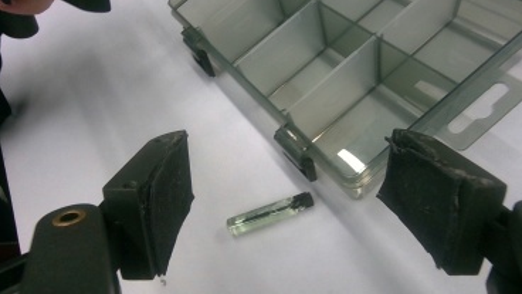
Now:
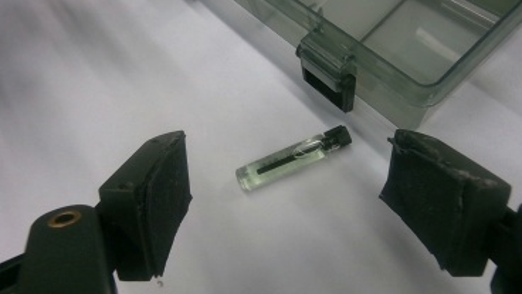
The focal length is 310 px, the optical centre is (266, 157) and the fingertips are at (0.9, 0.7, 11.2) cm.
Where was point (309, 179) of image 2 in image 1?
[281, 231]
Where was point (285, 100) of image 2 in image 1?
[270, 166]
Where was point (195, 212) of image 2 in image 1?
[194, 249]
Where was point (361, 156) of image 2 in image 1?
[321, 216]
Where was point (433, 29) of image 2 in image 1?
[382, 122]
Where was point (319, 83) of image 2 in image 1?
[291, 159]
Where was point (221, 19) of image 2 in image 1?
[229, 98]
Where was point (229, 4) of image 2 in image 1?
[235, 88]
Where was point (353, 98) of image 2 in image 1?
[315, 172]
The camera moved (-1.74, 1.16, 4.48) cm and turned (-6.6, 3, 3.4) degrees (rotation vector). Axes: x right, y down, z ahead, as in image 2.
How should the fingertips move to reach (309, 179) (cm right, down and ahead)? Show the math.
Match in image 1: (281, 231)
Lens distortion: small
Corrected for the turn = (281, 231) rotated by (6.6, -3, -3.4) degrees = (268, 194)
Disparity in x = 268 - 309 = -41 px
Pixels from centre = 268 - 266 = 2 px
Depth = (focal length * move right - pixels from centre * move ahead) / disparity = (310 * (-1.74) - 2 * 4.48) / (-41) = (-539.4 - 8.96) / (-41) = -548.36 / (-41) = 13.4 cm
Right of the camera = (x - centre x) * depth / focal length = (309 - 266) * 13.4 / 310 = 1.9 cm
Down from the camera = (y - centre y) * depth / focal length = (179 - 157) * 13.4 / 310 = 1.0 cm
From the fingertips = (right, down, depth) - fingertips = (1.9, 1.0, 13.4) - (0.9, 0.7, 11.2) = (1.0, 0.3, 2.2) cm
Would the fingertips close on that exact spot? no
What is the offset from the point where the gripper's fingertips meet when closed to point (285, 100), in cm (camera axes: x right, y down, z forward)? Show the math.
Match in image 1: (270, 166)
Lens distortion: small
Corrected for the turn = (270, 166) rotated by (6.6, -3, -3.4) degrees = (253, 130)
Disparity in x = 253 - 285 = -32 px
Pixels from centre = 253 - 266 = -13 px
Depth = (focal length * move right - pixels from centre * move ahead) / disparity = (310 * (-1.74) - (-13) * 4.48) / (-32) = (-539.4 - (-58.24)) / (-32) = -481.16 / (-32) = 15.0 cm
Right of the camera = (x - centre x) * depth / focal length = (285 - 266) * 15.0 / 310 = 0.9 cm
Down from the camera = (y - centre y) * depth / focal length = (100 - 157) * 15.0 / 310 = -2.8 cm
From the fingertips = (right, down, depth) - fingertips = (0.9, -2.8, 15.0) - (0.9, 0.7, 11.2) = (0.0, -3.5, 3.8) cm
Would the fingertips close on that exact spot? no
